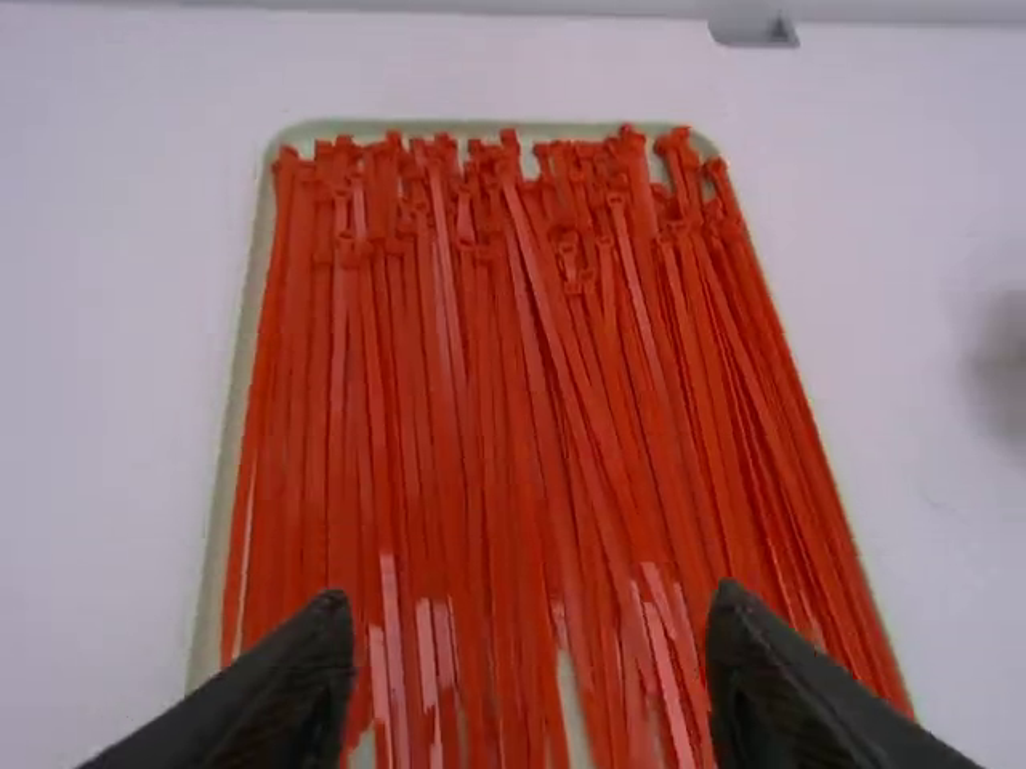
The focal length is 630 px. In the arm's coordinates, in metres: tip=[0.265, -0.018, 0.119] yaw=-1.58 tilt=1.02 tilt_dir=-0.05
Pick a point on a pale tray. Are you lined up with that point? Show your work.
Pale tray: pixel (246, 378)
Spot straight below the gripper: (501, 713)
Error right in the image ~ -0.117 m
Error up in the image ~ 0.133 m
Image right, in the arm's axes = (cos(yaw), sin(yaw)) = (cos(-1.58), sin(-1.58)) = (-0.009, -1.000)
Image up, in the arm's axes = (-sin(yaw), cos(yaw)) = (1.000, -0.009)
Move = error right * image right + error up * image up = -0.117 * (-0.009, -1.000) + 0.133 * (1.000, -0.009) = (0.134, 0.116) m
Goal = tip + move = (0.265, -0.018) + (0.134, 0.116) = (0.399, 0.098) m
Length of the move = sqrt(0.134**2 + 0.116**2) = 0.177 m
Lined up (within 0.02 m)? 0.177 >= 0.02, so no
